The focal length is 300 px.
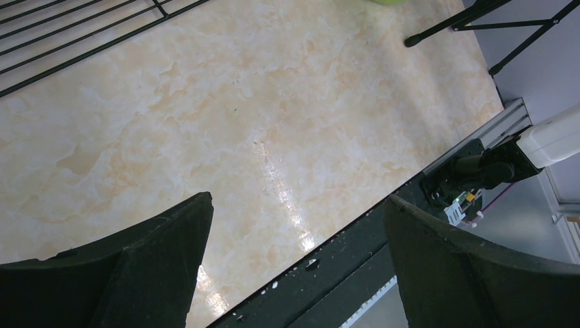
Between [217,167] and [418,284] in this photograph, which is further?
[217,167]

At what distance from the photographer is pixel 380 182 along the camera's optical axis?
0.500 metres

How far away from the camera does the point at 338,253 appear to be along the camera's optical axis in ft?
1.475

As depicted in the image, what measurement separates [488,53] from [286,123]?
53.9 centimetres

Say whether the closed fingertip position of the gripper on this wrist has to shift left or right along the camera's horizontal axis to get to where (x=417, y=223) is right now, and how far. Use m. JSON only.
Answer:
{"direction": "right", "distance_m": 0.045}

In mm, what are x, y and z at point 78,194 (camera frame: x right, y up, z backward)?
(-235, -33, -318)

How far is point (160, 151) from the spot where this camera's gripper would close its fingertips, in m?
0.267

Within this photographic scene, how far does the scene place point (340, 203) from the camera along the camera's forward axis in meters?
0.462

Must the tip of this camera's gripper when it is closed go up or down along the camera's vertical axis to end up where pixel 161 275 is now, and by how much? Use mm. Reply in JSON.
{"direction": "down", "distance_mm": 17}

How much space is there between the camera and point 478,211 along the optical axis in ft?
1.945

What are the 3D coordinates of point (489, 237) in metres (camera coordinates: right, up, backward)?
(0.400, -0.151, -0.602)

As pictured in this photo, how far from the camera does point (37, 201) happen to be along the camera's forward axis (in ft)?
0.992

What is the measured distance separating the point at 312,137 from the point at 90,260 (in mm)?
396

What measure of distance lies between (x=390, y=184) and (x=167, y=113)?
36.8 centimetres

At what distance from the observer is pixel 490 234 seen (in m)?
0.633

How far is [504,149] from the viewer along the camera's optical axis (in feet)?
1.499

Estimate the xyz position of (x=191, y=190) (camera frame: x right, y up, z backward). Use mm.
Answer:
(-129, -33, -370)

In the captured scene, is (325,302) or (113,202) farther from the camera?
(325,302)

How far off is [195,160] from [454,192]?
469mm

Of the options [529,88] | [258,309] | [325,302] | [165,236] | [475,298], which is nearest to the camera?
[475,298]

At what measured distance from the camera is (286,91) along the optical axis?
43.9cm

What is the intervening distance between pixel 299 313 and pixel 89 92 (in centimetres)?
38.6

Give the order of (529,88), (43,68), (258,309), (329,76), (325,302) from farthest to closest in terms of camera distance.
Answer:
(529,88)
(329,76)
(325,302)
(258,309)
(43,68)

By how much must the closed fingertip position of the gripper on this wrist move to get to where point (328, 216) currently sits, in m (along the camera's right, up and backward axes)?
(0.051, -0.060, -0.301)

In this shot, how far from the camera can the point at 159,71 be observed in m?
0.366

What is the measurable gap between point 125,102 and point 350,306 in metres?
0.416

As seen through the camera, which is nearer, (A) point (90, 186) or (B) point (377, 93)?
(A) point (90, 186)
